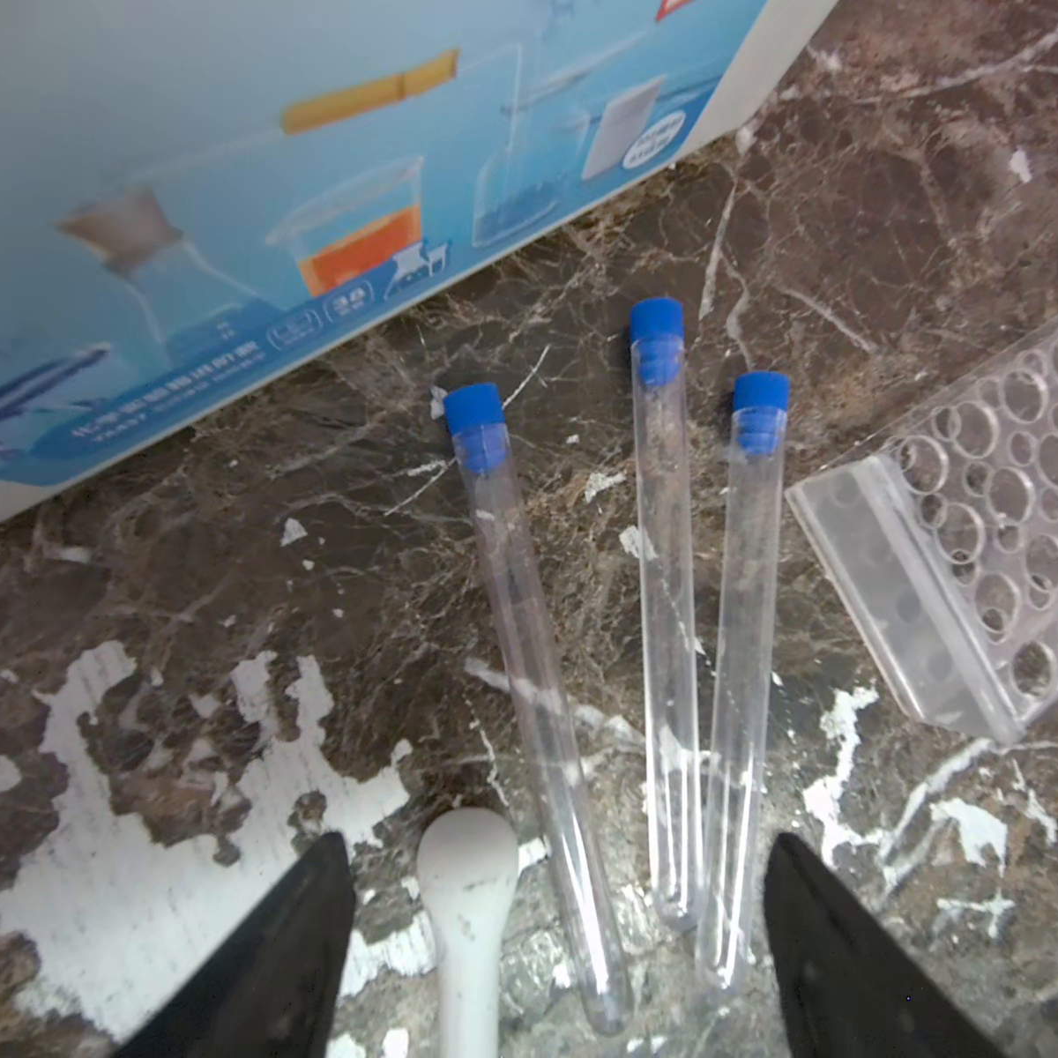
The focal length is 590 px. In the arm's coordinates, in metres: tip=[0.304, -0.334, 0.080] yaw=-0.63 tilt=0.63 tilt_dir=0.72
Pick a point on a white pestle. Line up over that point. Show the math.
White pestle: at (465, 918)
Going straight down, the gripper lands at: (508, 766)
Offset right in the picture ≈ -0.012 m
Offset up in the picture ≈ -0.026 m
Picture right, in the arm's axes = (cos(yaw), sin(yaw)) = (cos(-0.63), sin(-0.63)) = (0.808, -0.589)
Picture up, in the arm's axes = (-sin(yaw), cos(yaw)) = (0.589, 0.808)
Move = offset right × picture right + offset up × picture up = -0.012 × (0.808, -0.589) + (-0.026) × (0.589, 0.808) = (-0.025, -0.014) m
Goal = tip + move = (0.304, -0.334) + (-0.025, -0.014) = (0.279, -0.348) m
Length of the move = √((-0.025)² + (-0.014)²) = 0.029 m
Lined up before the move (within 0.02 m)? 0.029 ≥ 0.02, so no
